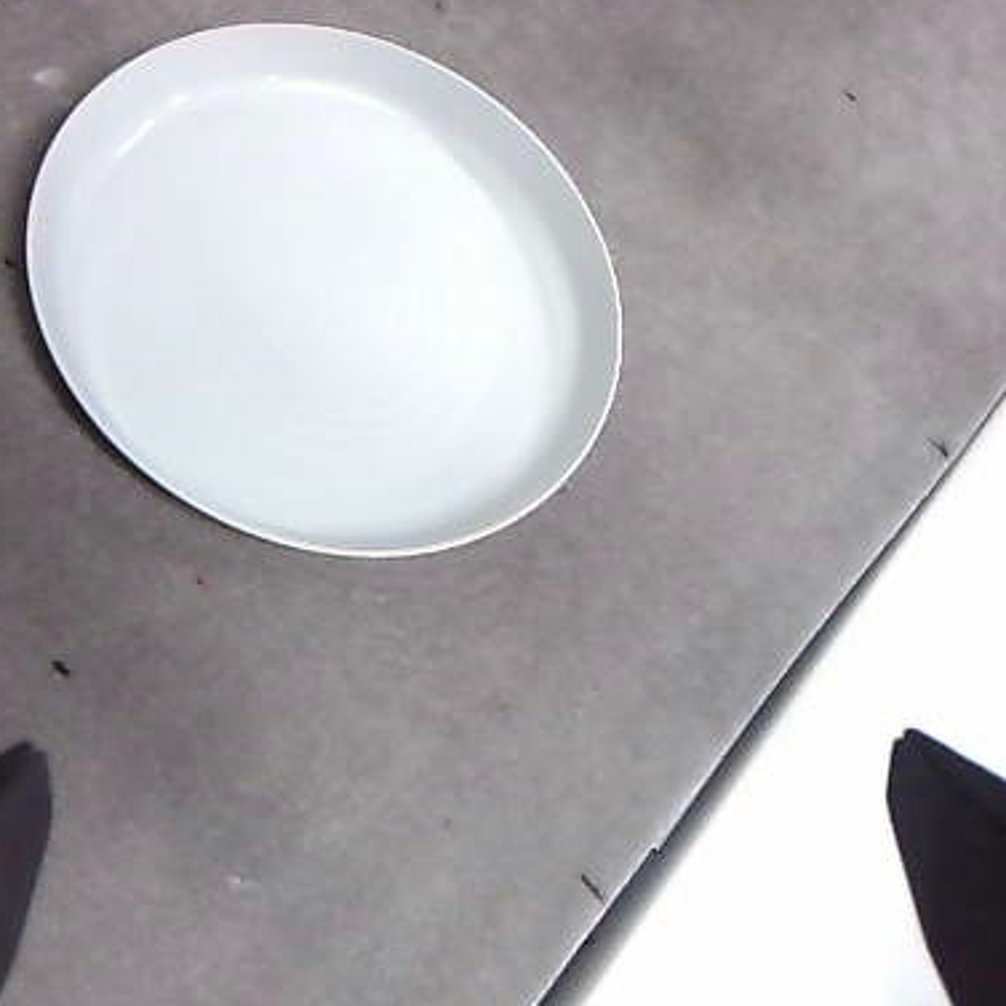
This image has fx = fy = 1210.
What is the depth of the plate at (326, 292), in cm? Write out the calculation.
Real size ≈ 18.8 cm
Edge pixels: (48, 152), (599, 428)
Size in the image = √((599 - 48)² + (428 - 152)²) = 616 px
Distance = focal length · real size / size in the image = 1210 · 18.8 / 616 = 36.9 cm
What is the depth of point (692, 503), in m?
0.41
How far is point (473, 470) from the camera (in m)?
0.38
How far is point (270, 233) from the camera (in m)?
0.39
